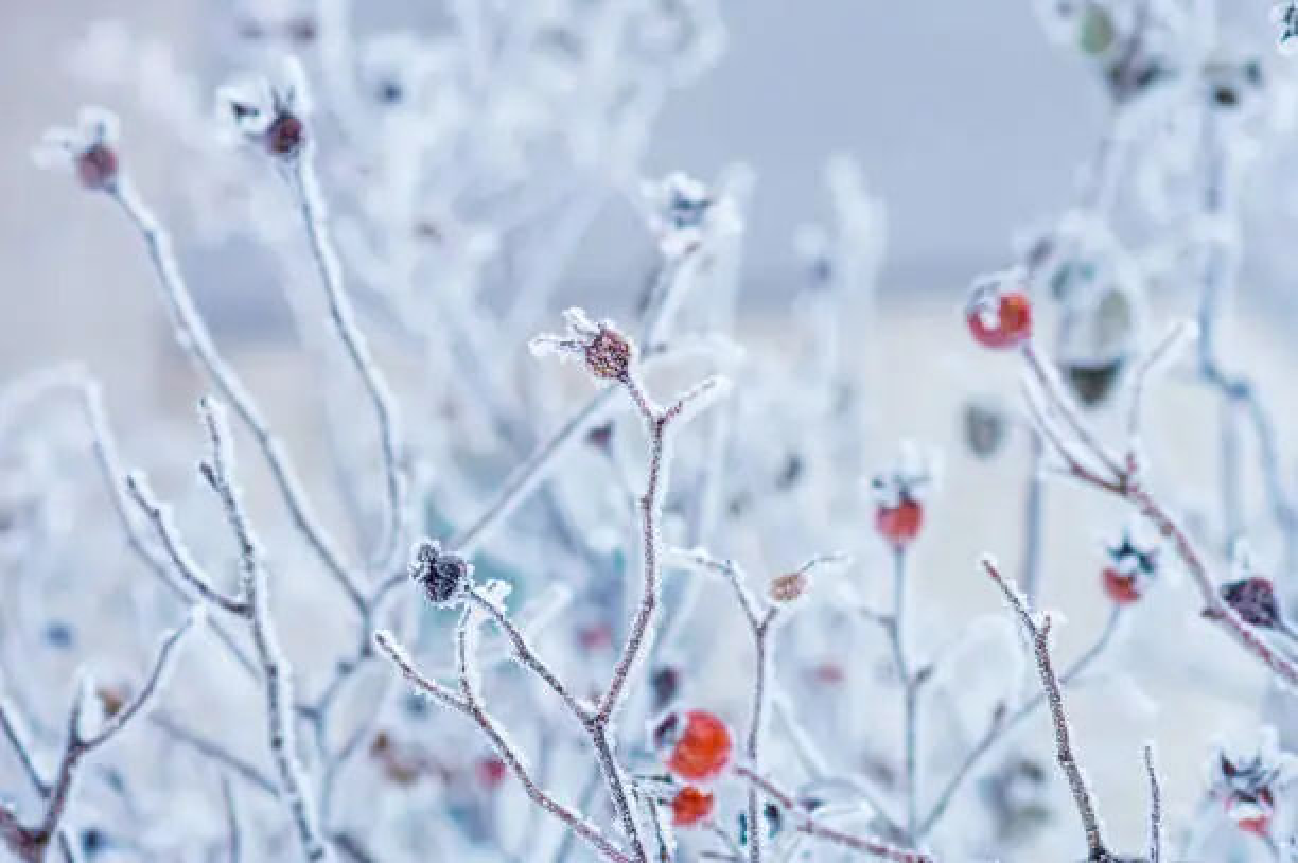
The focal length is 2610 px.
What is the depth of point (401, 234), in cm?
79.6
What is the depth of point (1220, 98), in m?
0.693
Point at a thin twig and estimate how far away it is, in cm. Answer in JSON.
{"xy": [230, 382], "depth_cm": 56.2}
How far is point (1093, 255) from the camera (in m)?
0.686
